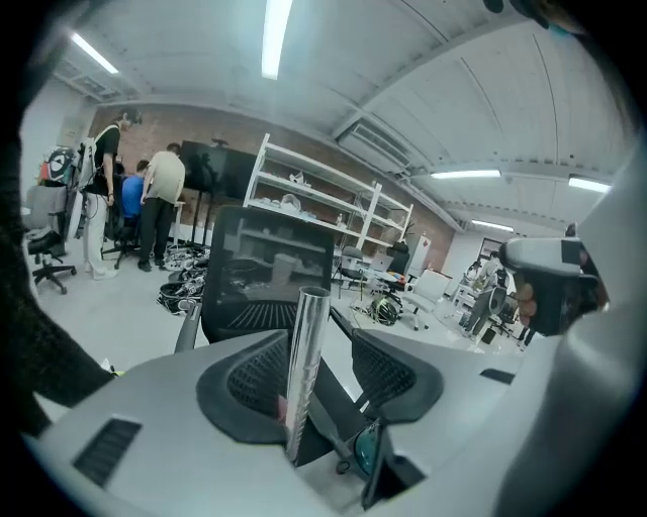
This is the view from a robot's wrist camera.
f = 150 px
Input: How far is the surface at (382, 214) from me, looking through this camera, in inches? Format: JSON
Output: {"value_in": 147.5}
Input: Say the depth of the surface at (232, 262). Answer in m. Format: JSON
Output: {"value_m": 0.481}
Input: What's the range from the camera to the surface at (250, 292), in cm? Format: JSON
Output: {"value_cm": 51.6}
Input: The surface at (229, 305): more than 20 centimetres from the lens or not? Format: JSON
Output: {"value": true}
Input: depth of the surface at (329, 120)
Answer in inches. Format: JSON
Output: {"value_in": 95.2}
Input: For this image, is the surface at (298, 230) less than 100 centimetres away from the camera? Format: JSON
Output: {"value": true}
